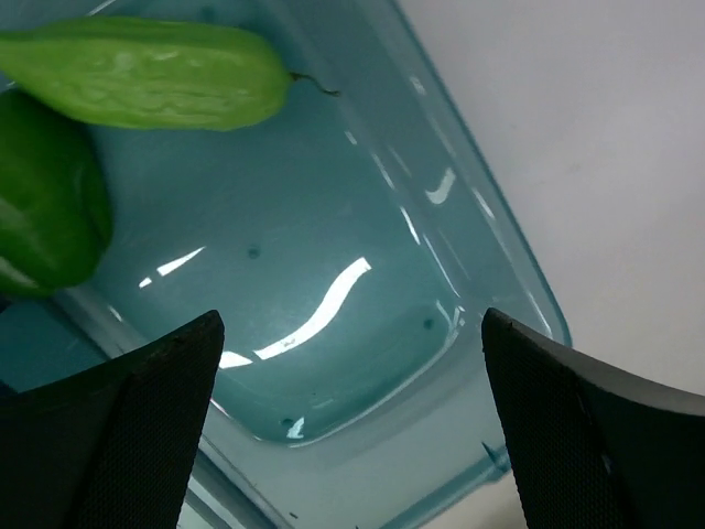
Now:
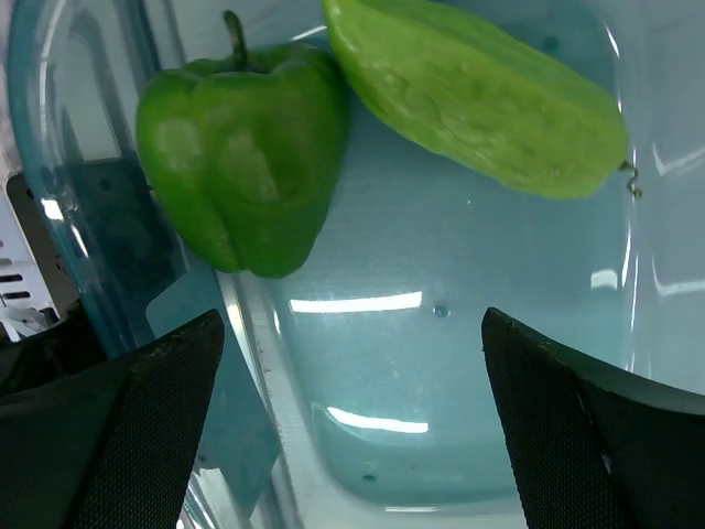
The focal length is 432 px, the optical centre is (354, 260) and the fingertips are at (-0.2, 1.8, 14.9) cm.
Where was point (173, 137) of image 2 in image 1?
out of view
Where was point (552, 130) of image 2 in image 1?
[201, 72]
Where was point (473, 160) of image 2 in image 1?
[171, 121]
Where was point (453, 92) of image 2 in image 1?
[116, 77]
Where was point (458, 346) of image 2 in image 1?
[284, 274]
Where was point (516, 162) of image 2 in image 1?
[199, 108]
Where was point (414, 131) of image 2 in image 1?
[116, 119]
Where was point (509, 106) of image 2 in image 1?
[160, 69]
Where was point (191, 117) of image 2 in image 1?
out of view
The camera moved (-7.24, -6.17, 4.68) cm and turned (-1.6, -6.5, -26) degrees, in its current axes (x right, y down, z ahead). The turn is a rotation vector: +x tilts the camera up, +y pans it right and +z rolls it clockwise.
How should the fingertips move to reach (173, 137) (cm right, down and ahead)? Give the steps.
Same point in image 1: out of view, so can't triangulate
Depth ≈ 14.1 cm
Right of the camera = (x - centre x) · depth / focal length = (173 - 354) · 14.1 / 432 = -5.9 cm
Down from the camera = (y - centre y) · depth / focal length = (137 - 260) · 14.1 / 432 = -4.0 cm
Offset = (right, down, depth) - fingertips = (-5.9, -4.0, 14.1) - (-0.2, 1.8, 14.9) = (-5.7, -5.8, -0.8) cm
Between the fingers? no
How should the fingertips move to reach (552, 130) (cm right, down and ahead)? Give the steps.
Same point in image 1: (201, 72)
Lens distortion: small
Corrected for the turn = (201, 72) rotated by (1.6, 6.5, 26) degrees = (349, 25)
Shift in x = 349 - 552 = -203 px
Pixels from centre = 349 - 354 = -5 px
Depth = (focal length · move right - pixels from centre · move ahead) / shift = (432 · (-7.24) - (-5) · 4.68) / (-203) = (-3127.68 - (-23.4)) / (-203) = -3104.28 / (-203) = 15.3 cm
Right of the camera = (x - centre x) · depth / focal length = (552 - 354) · 15.3 / 432 = 7.0 cm
Down from the camera = (y - centre y) · depth / focal length = (130 - 260) · 15.3 / 432 = -4.6 cm
Offset = (right, down, depth) - fingertips = (7.0, -4.6, 15.3) - (-0.2, 1.8, 14.9) = (7.2, -6.4, 0.4) cm
Between the fingers? no
